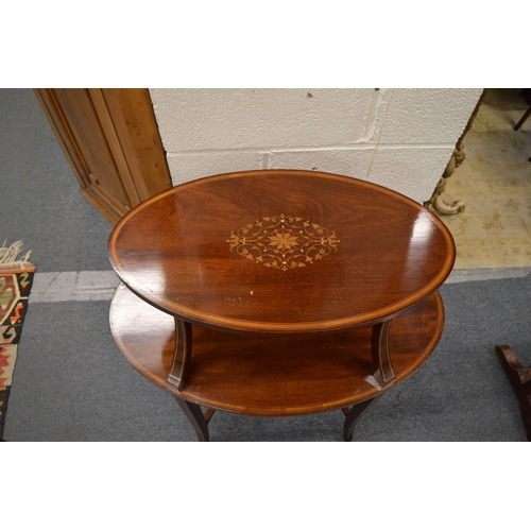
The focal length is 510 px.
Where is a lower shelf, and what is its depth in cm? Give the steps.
Position in the image: (273, 358)
Endpoints: (120, 348), (423, 361)
Apparent size = sqrt((423 - 120)^2 + (361 - 348)^2) = 303 px
Actual size: about 75.5 cm
Distance from the camera = focal length * actual size / apparent size = 510 * 75.5 / 303 = 127.1 cm
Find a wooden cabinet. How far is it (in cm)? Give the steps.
Position in the image: (108, 144)
Endpoints: (69, 88), (147, 198)
Apparent size = sqrt((147 - 69)^2 + (198 - 88)^2) = 135 px
Actual size: about 44.6 cm
Distance from the camera = focal length * actual size / apparent size = 510 * 44.6 / 135 = 168.5 cm
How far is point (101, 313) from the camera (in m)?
1.882
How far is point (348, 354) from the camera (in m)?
1.264
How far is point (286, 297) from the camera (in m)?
1.043
